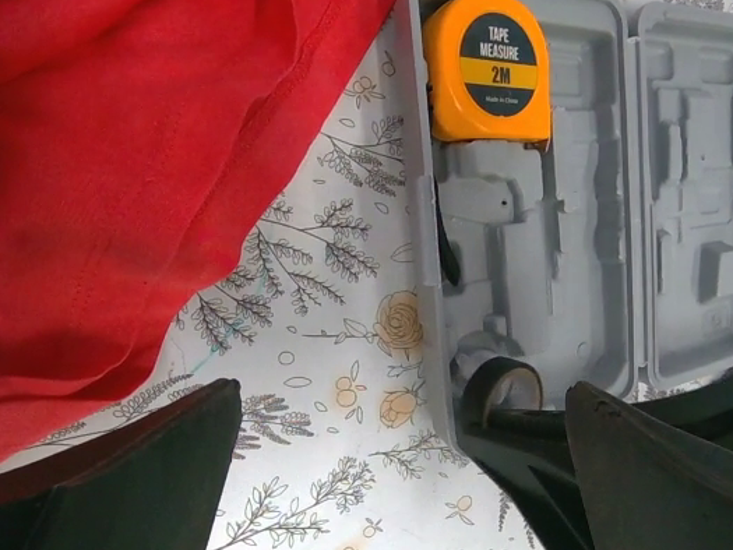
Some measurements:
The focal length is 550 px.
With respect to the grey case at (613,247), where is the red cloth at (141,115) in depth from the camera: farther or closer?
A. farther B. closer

B. closer

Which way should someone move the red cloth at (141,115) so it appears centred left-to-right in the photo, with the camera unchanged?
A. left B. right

B. right

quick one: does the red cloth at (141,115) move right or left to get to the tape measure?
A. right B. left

A. right

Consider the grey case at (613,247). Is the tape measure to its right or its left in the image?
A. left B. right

A. left

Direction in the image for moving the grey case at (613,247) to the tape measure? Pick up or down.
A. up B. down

A. up

